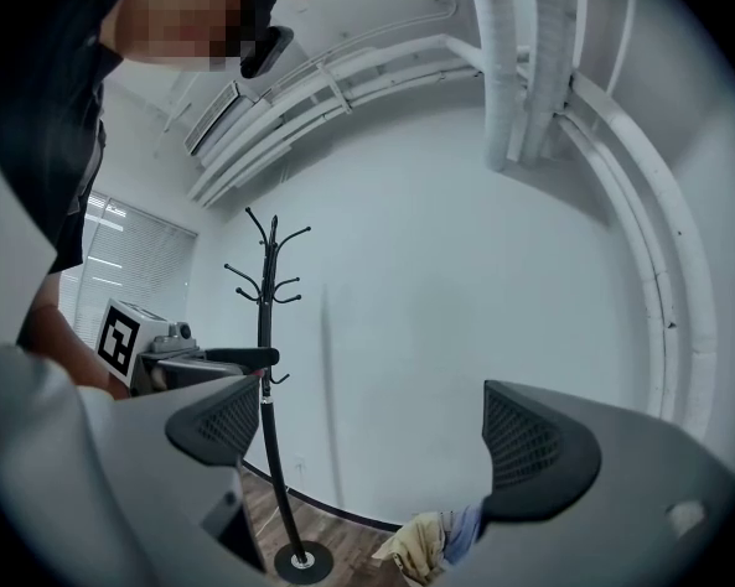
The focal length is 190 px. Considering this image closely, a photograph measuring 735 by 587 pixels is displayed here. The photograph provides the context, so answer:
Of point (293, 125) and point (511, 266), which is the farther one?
point (293, 125)

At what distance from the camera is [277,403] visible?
42.94 inches

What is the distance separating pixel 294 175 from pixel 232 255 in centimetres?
104.9

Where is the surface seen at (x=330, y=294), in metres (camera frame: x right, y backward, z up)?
(-0.213, -1.055, -0.004)

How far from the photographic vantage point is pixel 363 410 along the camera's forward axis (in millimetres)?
848

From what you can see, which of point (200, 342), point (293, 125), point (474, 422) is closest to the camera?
point (474, 422)

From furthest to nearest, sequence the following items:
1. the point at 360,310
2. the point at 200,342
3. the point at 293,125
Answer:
1. the point at 200,342
2. the point at 293,125
3. the point at 360,310

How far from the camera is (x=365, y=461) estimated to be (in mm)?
787

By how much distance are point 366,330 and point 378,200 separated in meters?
0.75

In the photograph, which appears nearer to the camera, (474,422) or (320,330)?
(474,422)

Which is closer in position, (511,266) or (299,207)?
(511,266)

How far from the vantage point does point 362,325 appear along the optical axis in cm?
93.6

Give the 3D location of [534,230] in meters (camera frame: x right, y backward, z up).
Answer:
(0.764, -0.658, 0.280)

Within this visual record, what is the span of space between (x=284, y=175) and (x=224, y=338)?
1693 millimetres

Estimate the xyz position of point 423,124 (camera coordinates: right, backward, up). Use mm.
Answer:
(397, -1006, 1187)

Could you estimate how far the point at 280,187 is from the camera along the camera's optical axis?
154.2 cm

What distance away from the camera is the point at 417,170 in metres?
0.96

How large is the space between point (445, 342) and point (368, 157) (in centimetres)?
127.4

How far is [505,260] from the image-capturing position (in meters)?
0.71

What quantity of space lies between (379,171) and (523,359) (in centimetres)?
128.7

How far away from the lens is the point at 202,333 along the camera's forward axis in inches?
62.87

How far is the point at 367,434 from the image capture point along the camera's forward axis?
0.81 meters

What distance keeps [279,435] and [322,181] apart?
188.5cm
